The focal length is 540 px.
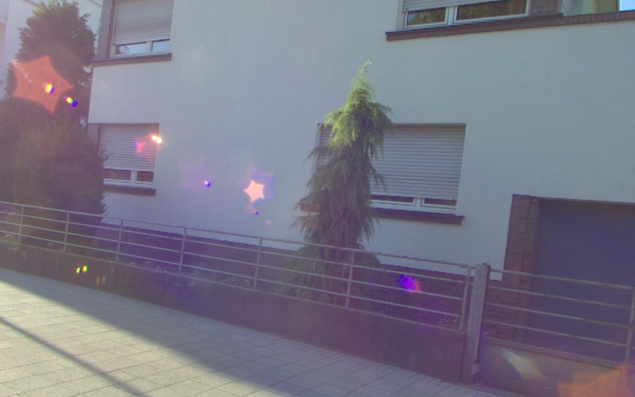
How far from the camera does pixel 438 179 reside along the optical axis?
367 inches

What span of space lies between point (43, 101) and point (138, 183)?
7675 millimetres

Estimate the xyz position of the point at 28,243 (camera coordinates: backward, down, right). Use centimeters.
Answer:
(-1088, 87, -592)

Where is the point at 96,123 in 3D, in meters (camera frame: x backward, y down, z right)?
(-13.92, -1.84, -5.67)

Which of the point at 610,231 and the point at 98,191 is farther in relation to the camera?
the point at 98,191

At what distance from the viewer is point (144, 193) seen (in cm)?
1269

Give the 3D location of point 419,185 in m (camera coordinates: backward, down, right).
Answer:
(-9.51, -0.20, 1.78)

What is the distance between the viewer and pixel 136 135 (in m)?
13.3

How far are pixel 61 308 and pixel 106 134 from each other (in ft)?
25.0

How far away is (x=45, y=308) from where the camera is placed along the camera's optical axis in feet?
23.0

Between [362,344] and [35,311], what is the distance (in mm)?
4208

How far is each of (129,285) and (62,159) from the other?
388cm

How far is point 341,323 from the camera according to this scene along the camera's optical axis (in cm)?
639

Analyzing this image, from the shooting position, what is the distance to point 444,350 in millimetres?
5730

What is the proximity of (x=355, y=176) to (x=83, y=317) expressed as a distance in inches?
165

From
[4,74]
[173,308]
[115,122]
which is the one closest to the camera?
[173,308]

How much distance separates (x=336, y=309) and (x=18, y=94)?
53.7 ft

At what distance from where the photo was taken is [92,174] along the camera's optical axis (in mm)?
11273

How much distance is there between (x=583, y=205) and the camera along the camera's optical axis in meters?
8.24

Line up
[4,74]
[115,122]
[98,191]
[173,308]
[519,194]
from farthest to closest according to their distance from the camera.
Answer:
[4,74]
[115,122]
[98,191]
[519,194]
[173,308]

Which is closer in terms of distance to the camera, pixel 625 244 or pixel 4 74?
pixel 625 244

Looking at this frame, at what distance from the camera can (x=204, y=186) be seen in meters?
11.8

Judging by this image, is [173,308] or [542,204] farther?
[542,204]
